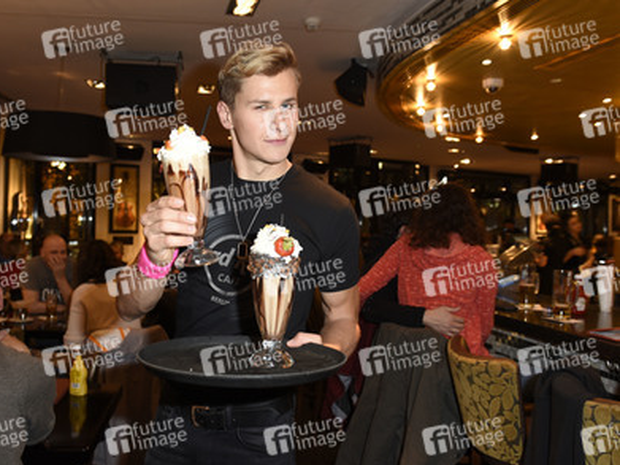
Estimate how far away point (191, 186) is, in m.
0.893
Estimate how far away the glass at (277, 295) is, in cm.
97.5
